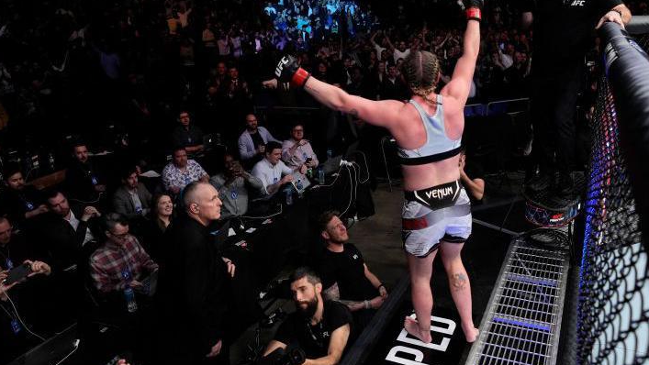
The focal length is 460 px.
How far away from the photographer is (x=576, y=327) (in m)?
2.56

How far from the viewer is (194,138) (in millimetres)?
8464

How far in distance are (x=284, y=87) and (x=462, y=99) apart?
27.5 feet

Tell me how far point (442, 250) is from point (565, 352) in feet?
3.16

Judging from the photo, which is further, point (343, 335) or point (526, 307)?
point (343, 335)

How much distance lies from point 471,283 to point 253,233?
2.83 metres

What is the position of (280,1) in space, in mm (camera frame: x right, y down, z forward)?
(-1927, -8119, 20615)

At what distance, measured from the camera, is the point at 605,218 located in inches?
68.4

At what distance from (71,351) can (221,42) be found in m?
10.2

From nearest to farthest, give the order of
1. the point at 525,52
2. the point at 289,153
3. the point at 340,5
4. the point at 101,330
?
1. the point at 101,330
2. the point at 289,153
3. the point at 525,52
4. the point at 340,5

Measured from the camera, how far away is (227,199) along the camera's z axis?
6.88 meters

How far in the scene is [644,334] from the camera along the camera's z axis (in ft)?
7.47

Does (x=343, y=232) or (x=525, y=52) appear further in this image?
(x=525, y=52)

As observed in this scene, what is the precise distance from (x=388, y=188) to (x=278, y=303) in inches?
162

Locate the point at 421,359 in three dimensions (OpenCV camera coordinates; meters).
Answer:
(0.64, 1.16, 2.98)

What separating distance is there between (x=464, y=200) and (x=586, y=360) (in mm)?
1282

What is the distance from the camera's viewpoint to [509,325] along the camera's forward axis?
2948 mm

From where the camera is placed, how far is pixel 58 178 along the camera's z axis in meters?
7.42

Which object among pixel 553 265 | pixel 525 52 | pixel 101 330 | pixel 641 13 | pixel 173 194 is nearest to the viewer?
pixel 553 265

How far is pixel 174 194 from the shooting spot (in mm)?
6827

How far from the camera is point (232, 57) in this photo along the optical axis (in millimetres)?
12784

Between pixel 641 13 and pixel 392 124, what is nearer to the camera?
pixel 392 124

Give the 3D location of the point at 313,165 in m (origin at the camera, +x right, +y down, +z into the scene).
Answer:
(-0.17, -0.30, 8.05)
